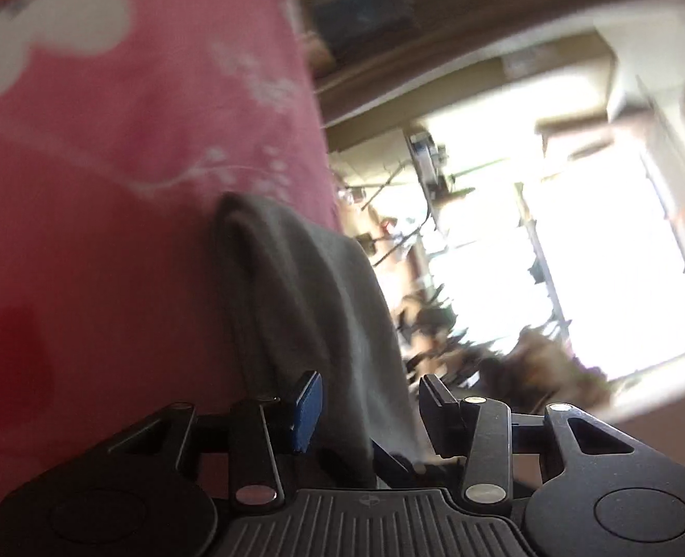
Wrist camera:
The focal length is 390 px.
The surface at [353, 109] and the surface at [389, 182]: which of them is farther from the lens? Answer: the surface at [389, 182]
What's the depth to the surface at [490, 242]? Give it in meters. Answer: 2.68m
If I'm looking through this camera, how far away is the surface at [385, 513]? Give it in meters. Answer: 0.06m
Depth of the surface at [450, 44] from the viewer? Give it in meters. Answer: 1.35m
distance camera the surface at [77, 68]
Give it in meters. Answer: 0.13m
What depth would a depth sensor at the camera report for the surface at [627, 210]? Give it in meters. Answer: 2.24m
